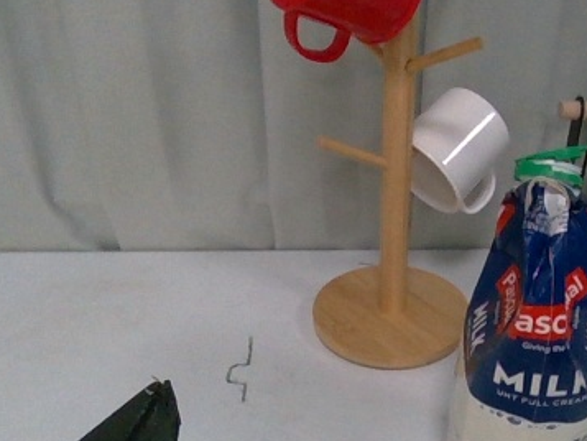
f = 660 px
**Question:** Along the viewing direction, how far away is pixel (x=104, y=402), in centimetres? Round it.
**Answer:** Depth: 47 cm.

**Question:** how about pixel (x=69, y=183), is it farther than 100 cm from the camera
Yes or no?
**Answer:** No.

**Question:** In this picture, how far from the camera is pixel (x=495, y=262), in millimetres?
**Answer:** Estimated at 298 mm.

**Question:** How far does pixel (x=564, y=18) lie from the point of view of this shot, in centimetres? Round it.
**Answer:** About 49 cm from the camera.

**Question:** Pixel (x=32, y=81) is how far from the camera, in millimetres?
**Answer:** Close to 548 mm.

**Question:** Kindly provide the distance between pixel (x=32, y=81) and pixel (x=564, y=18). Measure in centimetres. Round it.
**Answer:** Approximately 42 cm.

